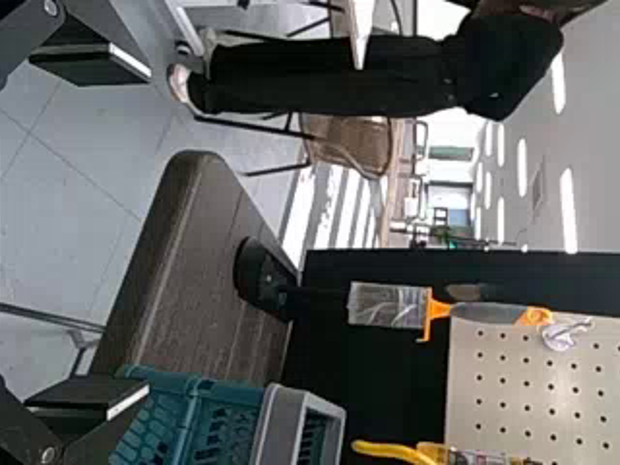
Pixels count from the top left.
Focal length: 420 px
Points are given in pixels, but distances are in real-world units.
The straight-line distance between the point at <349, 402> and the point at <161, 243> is 0.37 meters.
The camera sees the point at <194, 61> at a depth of 1.68 meters.
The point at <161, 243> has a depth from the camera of 0.41 meters.
